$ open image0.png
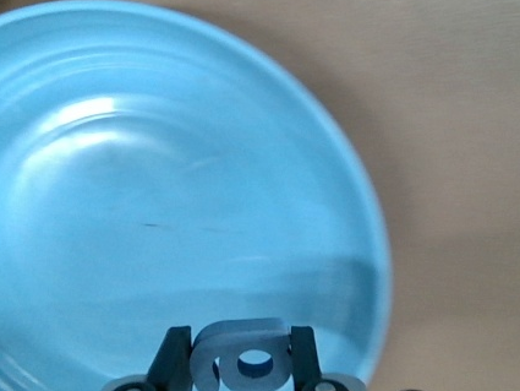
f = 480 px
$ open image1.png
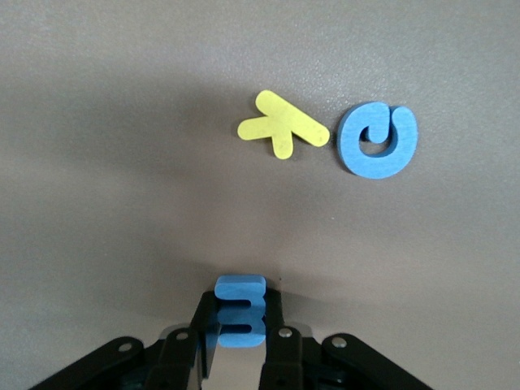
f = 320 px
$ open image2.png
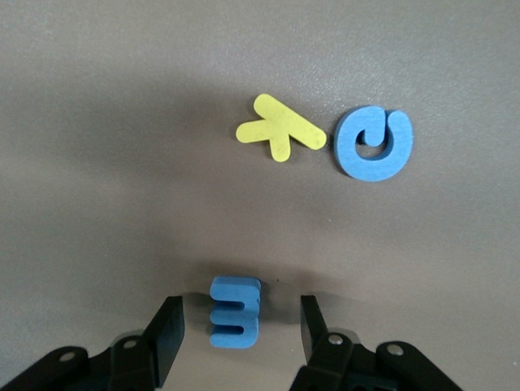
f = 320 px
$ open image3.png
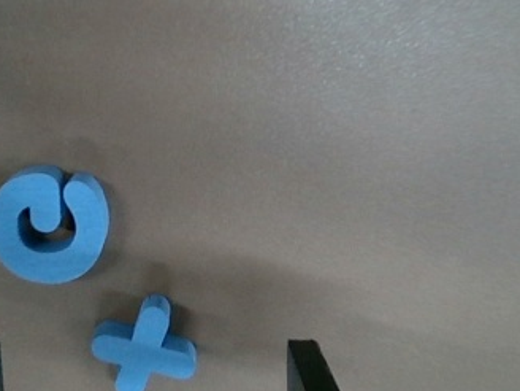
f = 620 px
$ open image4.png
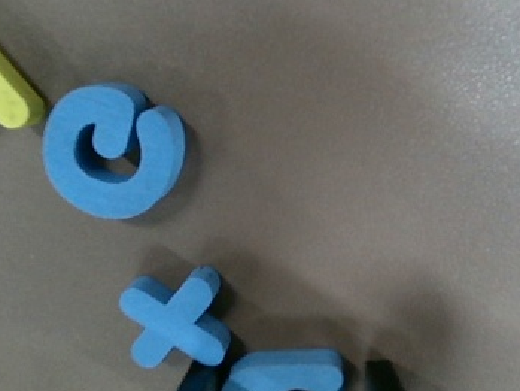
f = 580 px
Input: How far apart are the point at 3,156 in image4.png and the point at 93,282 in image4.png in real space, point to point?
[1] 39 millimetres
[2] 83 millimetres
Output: 1
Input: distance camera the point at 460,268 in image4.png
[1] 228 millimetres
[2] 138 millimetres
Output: 2
